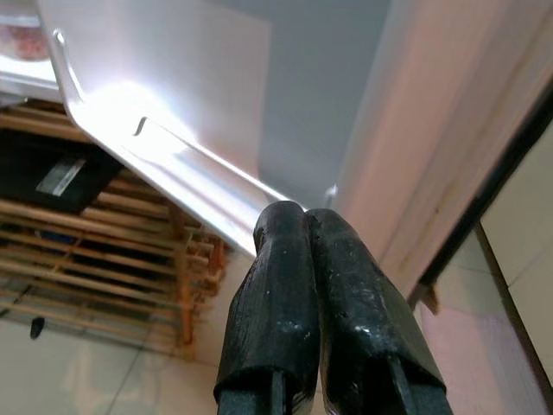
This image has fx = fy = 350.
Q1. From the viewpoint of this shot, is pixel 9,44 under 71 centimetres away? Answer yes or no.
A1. yes

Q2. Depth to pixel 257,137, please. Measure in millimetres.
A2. 280 millimetres

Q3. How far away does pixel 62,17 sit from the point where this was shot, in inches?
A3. 12.1 inches

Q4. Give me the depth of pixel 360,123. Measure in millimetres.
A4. 156 millimetres

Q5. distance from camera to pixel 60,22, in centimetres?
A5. 30.7 centimetres

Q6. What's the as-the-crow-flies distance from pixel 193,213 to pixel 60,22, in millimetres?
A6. 215 millimetres

